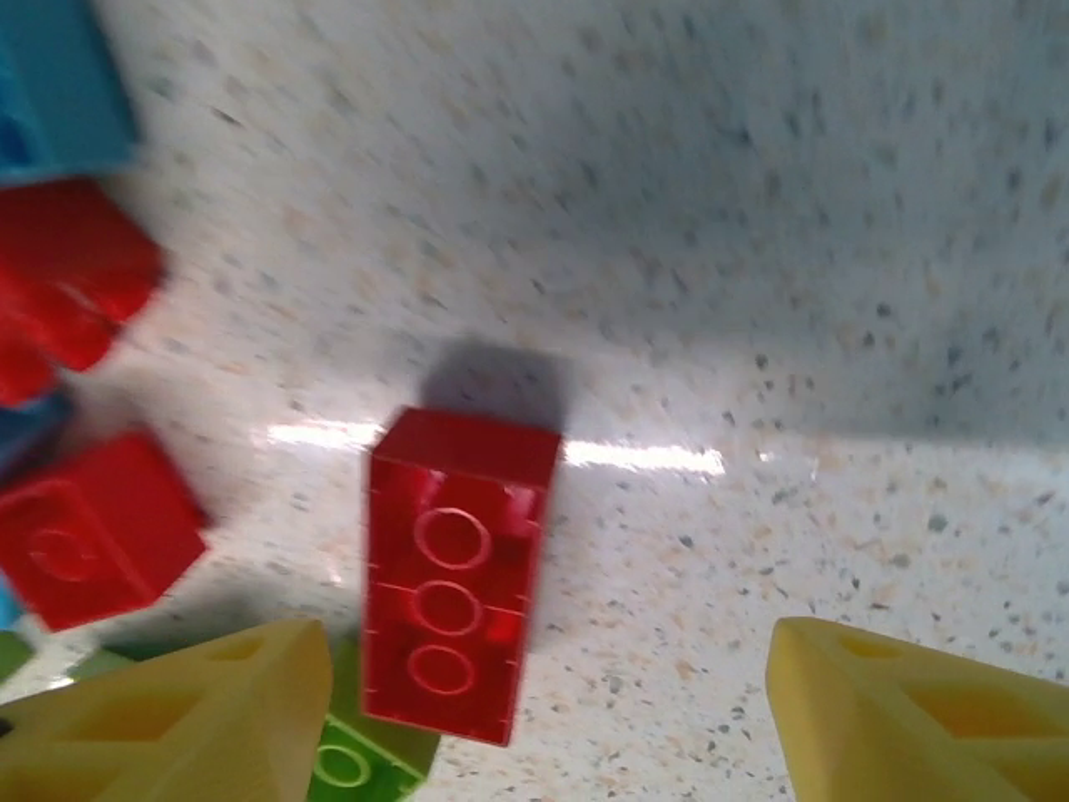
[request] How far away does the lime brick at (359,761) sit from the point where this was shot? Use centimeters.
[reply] The lime brick at (359,761) sits about 14.4cm away.
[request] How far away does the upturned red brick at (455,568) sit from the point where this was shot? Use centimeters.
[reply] The upturned red brick at (455,568) sits about 12.2cm away.
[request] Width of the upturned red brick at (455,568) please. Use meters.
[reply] 0.032m
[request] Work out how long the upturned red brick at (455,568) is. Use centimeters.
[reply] It's about 6.5cm long.
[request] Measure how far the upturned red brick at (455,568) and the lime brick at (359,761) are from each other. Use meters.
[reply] ~0.058m
